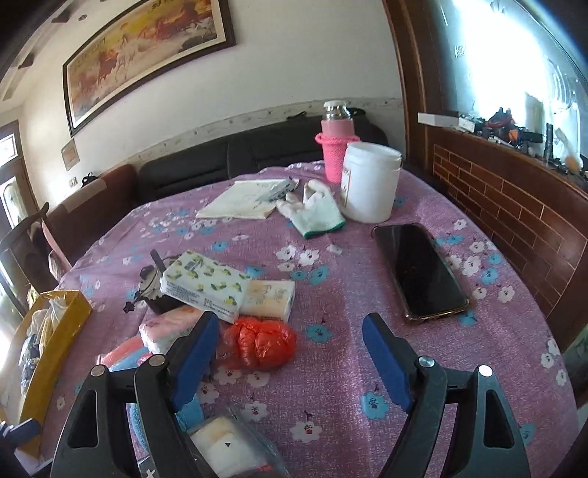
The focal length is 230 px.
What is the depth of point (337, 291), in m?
0.225
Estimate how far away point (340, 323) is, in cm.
19.8
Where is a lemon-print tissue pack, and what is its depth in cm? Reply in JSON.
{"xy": [204, 285], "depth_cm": 17.9}
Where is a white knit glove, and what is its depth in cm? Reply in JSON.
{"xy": [312, 213], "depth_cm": 32.4}
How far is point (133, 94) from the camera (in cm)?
117.4
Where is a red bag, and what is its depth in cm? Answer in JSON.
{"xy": [263, 346], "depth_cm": 16.2}
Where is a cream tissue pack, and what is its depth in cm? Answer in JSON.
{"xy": [270, 298], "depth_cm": 21.6}
